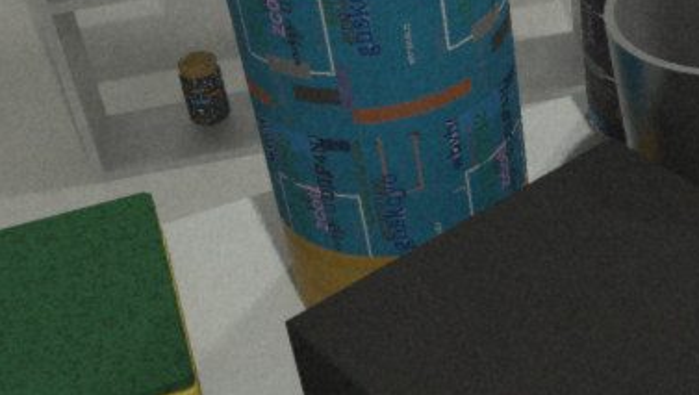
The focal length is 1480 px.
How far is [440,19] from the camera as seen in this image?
1.437ft

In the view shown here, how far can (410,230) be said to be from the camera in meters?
0.477

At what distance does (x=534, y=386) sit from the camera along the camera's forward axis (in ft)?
1.203

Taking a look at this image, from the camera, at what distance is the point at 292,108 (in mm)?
460

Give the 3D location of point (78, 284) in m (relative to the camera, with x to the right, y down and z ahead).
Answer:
(-0.093, 0.030, 0.521)

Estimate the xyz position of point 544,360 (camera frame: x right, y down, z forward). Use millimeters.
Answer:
(49, 41, 374)

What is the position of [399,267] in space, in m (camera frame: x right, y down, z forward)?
(0.014, 0.020, 0.413)

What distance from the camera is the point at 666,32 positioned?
48.2 centimetres

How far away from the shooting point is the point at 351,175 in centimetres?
46.6

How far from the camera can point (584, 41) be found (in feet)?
1.862

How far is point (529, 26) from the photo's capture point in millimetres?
2326

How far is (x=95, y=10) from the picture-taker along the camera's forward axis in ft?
8.494
